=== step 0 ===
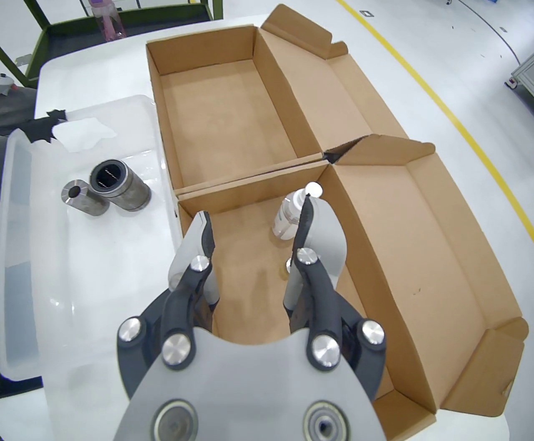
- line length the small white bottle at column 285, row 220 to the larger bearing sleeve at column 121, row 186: 210mm
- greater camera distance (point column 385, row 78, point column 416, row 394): point column 385, row 78
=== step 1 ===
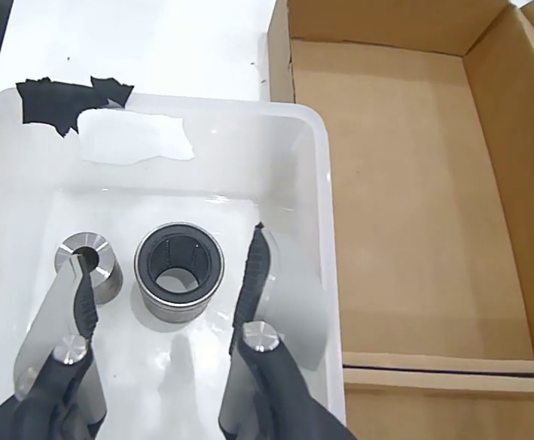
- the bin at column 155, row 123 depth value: 219mm
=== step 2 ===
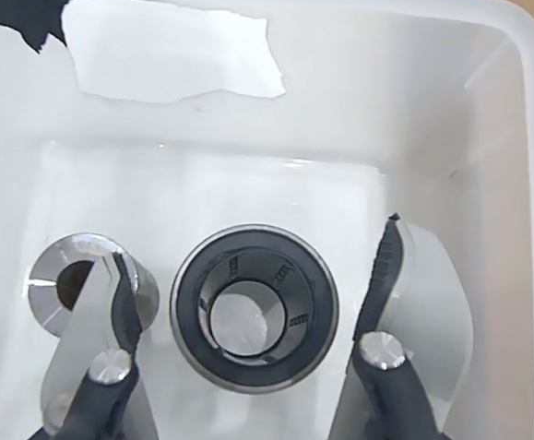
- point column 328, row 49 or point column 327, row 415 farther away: point column 327, row 415
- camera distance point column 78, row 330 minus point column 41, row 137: -115mm
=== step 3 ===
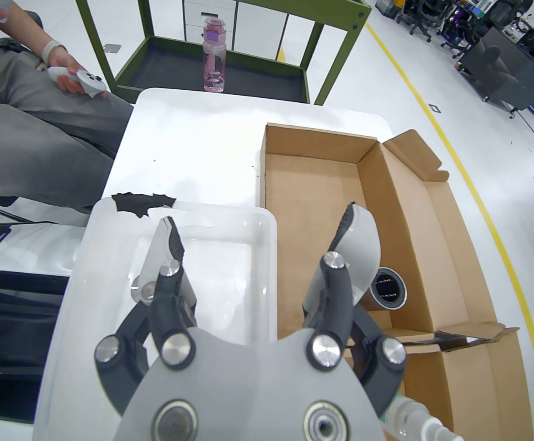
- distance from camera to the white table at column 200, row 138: 390mm
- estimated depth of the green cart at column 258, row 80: 800mm
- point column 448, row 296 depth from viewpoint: 291mm
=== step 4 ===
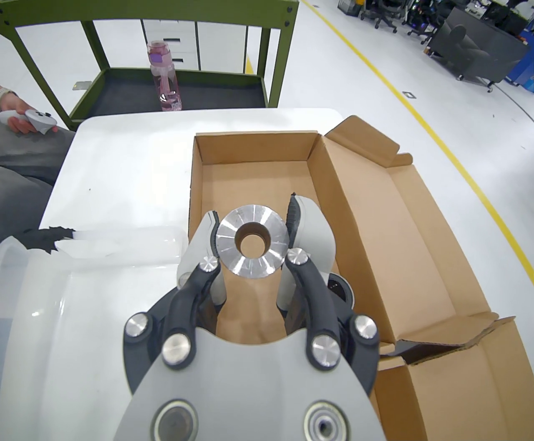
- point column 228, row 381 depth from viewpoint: 51mm
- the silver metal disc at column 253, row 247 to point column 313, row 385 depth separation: 252mm
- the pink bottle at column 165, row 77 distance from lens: 624mm
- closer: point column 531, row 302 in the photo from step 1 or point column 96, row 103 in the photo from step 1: point column 96, row 103 in the photo from step 1
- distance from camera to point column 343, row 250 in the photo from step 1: 304mm
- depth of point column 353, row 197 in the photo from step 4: 289mm
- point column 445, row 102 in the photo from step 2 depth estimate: 166mm
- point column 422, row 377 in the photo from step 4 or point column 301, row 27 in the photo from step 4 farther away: point column 301, row 27 in the photo from step 4
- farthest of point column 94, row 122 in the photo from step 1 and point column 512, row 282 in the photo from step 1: point column 512, row 282 in the photo from step 1
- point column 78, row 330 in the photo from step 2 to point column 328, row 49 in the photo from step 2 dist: 115mm
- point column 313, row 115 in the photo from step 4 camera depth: 471mm
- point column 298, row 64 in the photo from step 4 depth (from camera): 1918mm
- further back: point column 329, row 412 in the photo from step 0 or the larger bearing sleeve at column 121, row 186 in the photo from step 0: the larger bearing sleeve at column 121, row 186 in the photo from step 0
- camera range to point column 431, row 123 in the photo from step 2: 178mm
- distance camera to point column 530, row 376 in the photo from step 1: 229mm
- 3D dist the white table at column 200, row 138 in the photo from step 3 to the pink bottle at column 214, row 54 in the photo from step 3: 426mm
